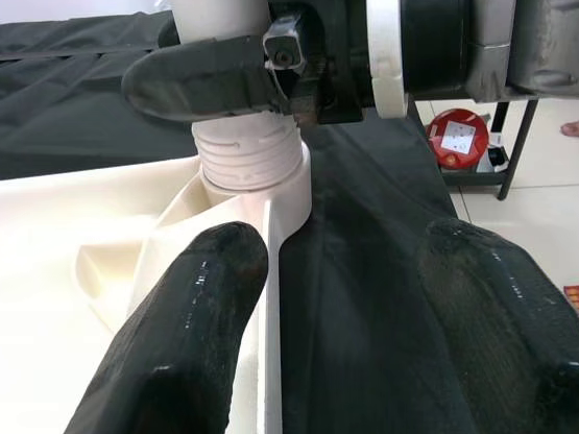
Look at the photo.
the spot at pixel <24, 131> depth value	30.9 centimetres.
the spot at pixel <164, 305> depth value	6.6 centimetres.
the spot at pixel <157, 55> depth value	15.1 centimetres.
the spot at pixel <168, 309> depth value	6.5 centimetres.
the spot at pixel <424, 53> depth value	12.6 centimetres.
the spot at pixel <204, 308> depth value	6.6 centimetres.
